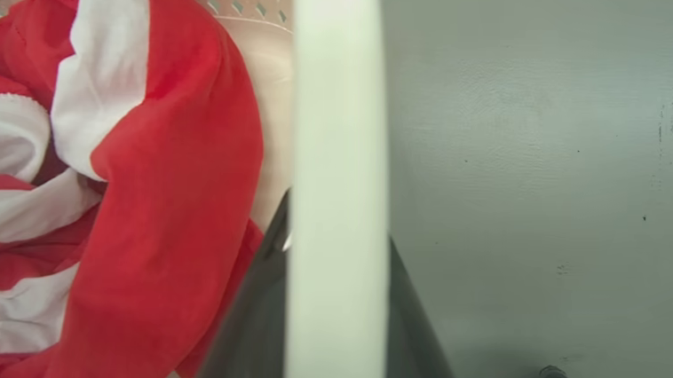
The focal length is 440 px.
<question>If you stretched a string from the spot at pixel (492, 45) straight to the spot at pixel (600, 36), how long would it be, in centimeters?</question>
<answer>About 7.7 cm, straight-line.</answer>
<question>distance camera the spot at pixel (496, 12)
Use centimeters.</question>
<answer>32.0 cm or so.</answer>
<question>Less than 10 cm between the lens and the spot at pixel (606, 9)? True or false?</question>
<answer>False.</answer>
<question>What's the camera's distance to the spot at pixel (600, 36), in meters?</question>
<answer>Maybe 0.310 m.</answer>
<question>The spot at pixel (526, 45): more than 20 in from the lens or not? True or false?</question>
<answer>False.</answer>
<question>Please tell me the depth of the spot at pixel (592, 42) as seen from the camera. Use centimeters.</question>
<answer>Somewhere near 31.1 cm.</answer>
